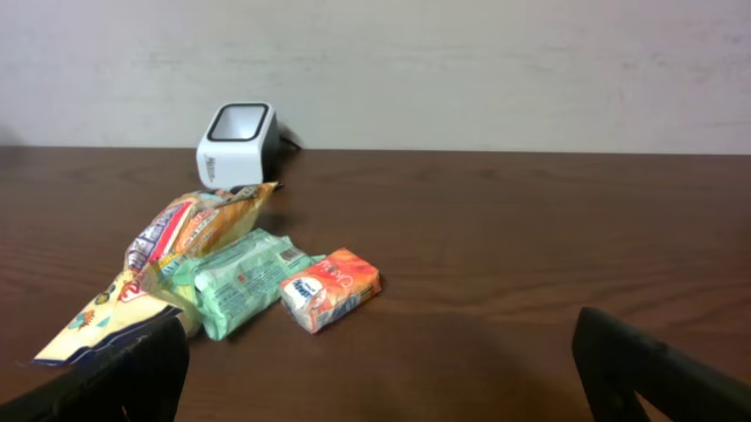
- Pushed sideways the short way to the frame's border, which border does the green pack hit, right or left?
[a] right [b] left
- [b] left
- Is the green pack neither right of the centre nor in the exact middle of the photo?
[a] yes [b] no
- [a] yes
